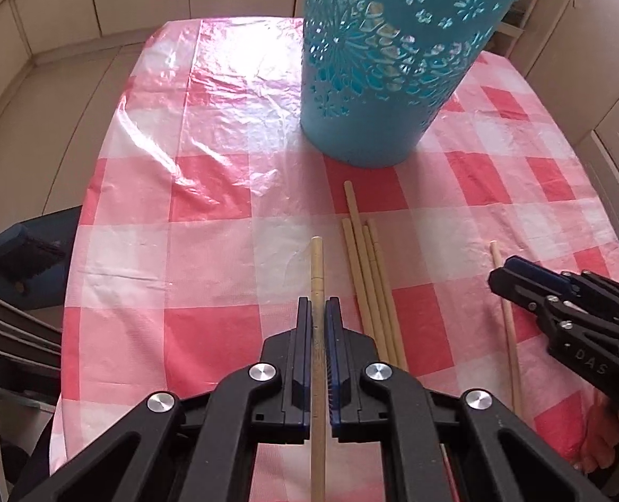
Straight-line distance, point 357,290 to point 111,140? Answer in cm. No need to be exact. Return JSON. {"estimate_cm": 22}
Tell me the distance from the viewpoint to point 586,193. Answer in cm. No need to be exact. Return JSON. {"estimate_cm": 27}
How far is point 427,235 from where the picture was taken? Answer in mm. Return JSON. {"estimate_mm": 219}
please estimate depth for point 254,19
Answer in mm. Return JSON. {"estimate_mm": 317}
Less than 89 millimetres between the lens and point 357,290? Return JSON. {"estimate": false}
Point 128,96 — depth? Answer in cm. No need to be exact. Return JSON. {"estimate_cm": 24}
